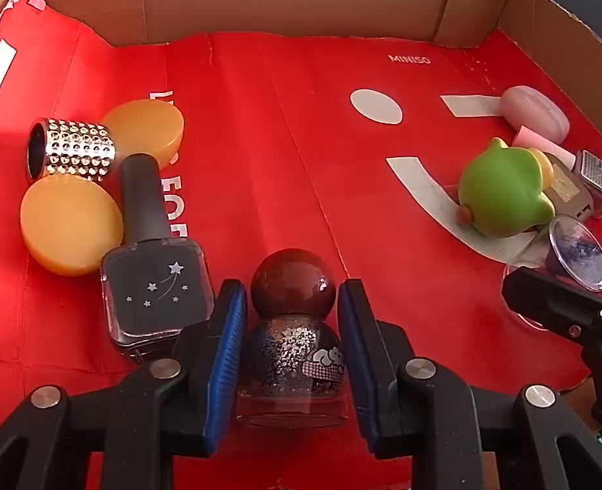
<question>Compare the point at (282, 269) with the point at (154, 367): which one is closer to the camera?</question>
<answer>the point at (154, 367)</answer>
<question>Compare the point at (399, 359) with the point at (146, 215): which one is closer to the camera?</question>
<answer>the point at (399, 359)</answer>
<question>Compare the point at (215, 169) with the point at (30, 325): which one is closer to the camera?</question>
<answer>the point at (30, 325)</answer>
<question>Guess how far the point at (228, 249) is from the lens.</question>
<answer>about 0.145 metres</answer>
<question>Next, the distance between the point at (146, 215) and the point at (228, 249).</question>
<answer>about 0.032 metres</answer>
